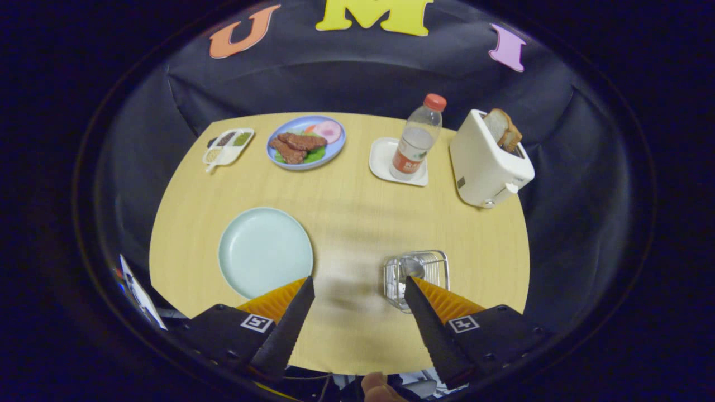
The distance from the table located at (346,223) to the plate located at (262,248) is 7 inches.
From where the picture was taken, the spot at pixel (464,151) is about 14 inches away.
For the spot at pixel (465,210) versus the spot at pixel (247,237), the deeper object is the spot at pixel (465,210).
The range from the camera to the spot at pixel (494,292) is 11 inches.
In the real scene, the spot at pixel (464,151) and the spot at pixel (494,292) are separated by 16 inches, point to point.
